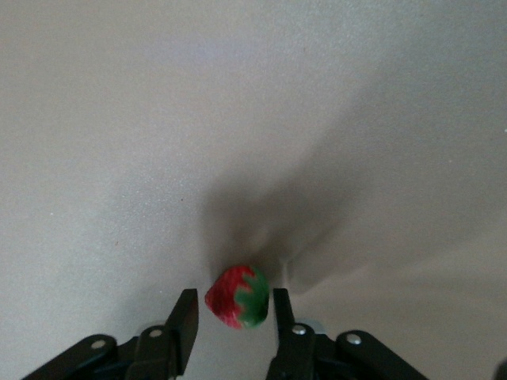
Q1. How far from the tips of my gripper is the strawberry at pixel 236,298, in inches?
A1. 0.6 in.

